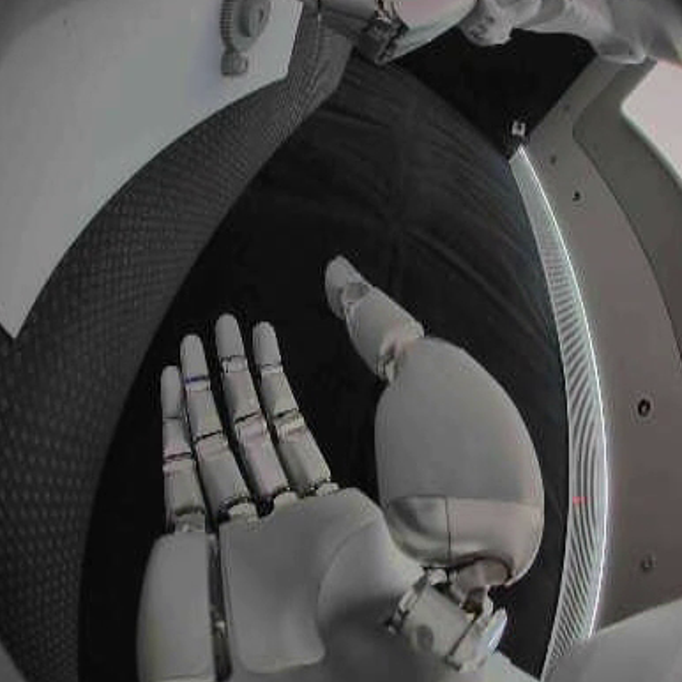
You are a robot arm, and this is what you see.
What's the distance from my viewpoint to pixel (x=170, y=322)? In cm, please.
23.9 centimeters
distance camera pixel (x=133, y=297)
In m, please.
0.161 meters
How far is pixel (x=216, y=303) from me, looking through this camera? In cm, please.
27.0 centimeters
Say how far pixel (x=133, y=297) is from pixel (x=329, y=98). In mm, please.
599 millimeters
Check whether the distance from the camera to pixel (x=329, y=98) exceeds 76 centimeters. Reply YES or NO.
NO
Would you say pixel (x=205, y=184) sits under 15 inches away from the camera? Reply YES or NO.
YES
